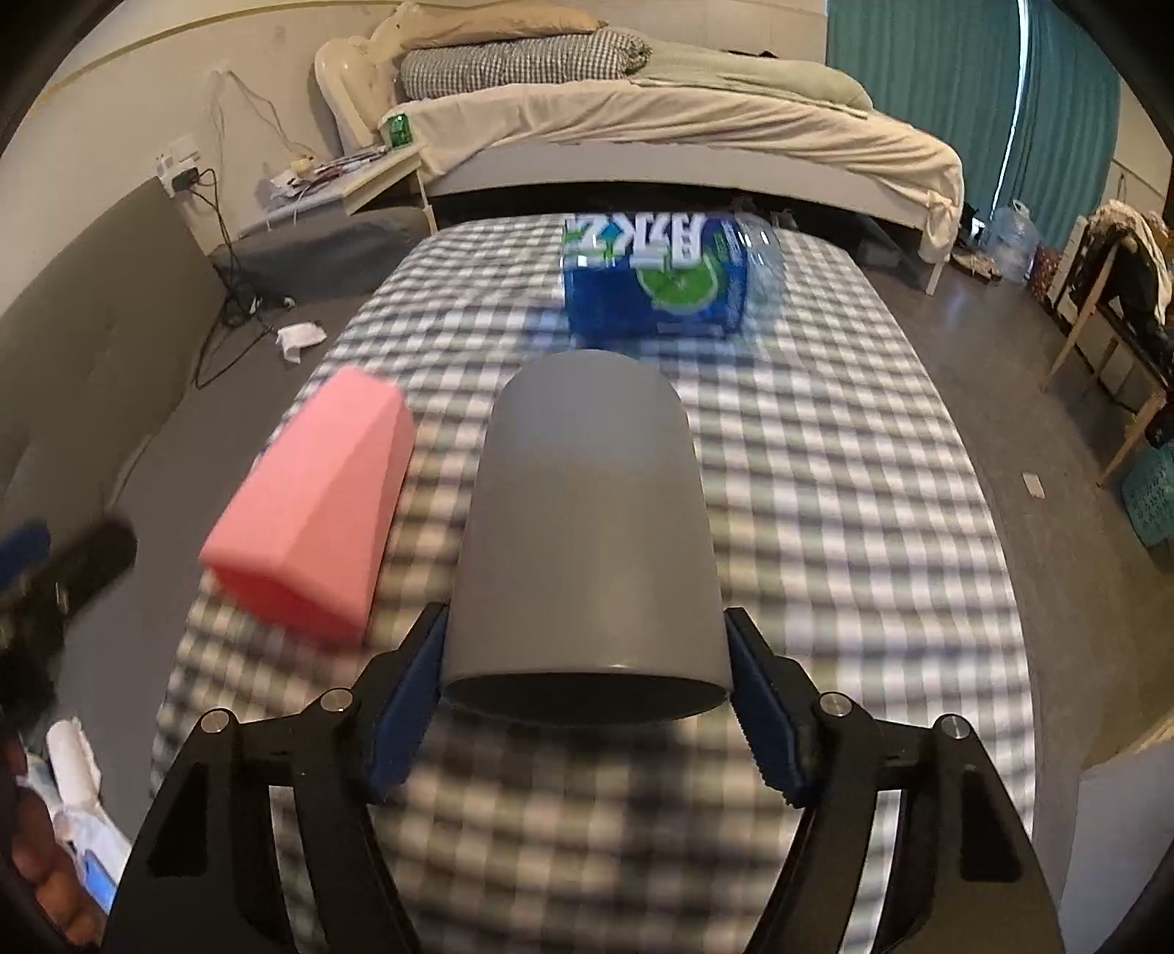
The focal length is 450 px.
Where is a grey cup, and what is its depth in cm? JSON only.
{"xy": [588, 514], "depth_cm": 9.7}
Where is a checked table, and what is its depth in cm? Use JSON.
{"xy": [844, 514], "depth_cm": 17.1}
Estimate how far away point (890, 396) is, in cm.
21.2
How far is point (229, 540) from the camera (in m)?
0.109
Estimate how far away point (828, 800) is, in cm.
4.9
